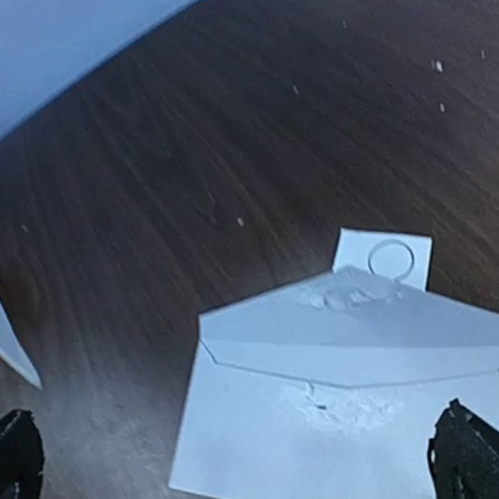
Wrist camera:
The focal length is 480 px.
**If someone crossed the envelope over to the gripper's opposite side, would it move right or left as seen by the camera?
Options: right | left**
left

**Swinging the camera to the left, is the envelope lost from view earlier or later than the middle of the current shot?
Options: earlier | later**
earlier

